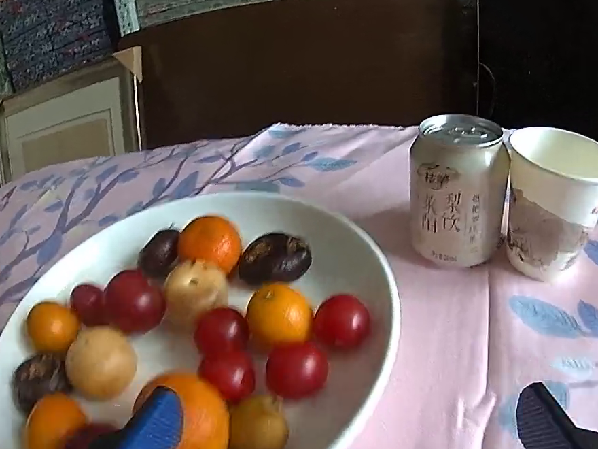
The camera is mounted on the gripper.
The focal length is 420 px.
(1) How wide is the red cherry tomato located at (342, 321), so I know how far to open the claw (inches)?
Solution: 1.1 inches
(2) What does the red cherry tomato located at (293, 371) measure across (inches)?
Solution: 1.2 inches
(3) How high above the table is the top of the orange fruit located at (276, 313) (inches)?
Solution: 1.8 inches
